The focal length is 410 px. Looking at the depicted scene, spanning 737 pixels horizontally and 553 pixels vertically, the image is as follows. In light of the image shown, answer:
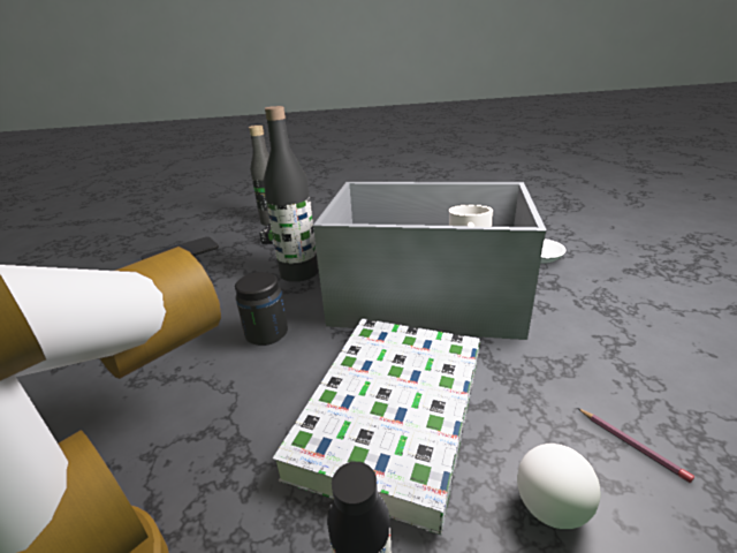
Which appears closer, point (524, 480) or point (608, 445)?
point (524, 480)

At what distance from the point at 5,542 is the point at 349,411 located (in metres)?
0.281

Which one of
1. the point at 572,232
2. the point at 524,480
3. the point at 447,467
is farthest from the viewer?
the point at 572,232

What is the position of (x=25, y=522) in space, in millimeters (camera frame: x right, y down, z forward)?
(-206, 148, 248)

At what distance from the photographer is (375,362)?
515mm

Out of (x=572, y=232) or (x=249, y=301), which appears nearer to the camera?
(x=249, y=301)

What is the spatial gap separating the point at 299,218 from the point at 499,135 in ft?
4.655

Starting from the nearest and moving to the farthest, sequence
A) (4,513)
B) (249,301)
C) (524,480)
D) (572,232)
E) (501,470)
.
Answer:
(4,513)
(524,480)
(501,470)
(249,301)
(572,232)

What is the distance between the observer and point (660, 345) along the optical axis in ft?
1.864

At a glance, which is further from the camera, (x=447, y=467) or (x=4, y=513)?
(x=447, y=467)

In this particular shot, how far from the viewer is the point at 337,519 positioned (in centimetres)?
27.2

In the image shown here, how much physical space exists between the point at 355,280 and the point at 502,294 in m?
0.205

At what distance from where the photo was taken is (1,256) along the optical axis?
3.127 ft

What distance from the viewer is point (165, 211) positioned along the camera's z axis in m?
1.170

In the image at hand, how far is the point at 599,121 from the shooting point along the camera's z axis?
78.59 inches

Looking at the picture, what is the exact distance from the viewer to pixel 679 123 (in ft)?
6.069

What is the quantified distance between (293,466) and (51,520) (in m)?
0.191

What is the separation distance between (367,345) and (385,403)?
10.5 cm

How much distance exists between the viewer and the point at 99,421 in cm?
50.1

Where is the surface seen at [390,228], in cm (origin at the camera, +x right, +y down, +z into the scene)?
(3.0, -6.3, 54.5)

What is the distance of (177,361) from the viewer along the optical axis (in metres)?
0.592

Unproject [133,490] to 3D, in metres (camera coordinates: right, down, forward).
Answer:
(-0.239, 0.216, 0.419)

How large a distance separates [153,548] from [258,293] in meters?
0.306
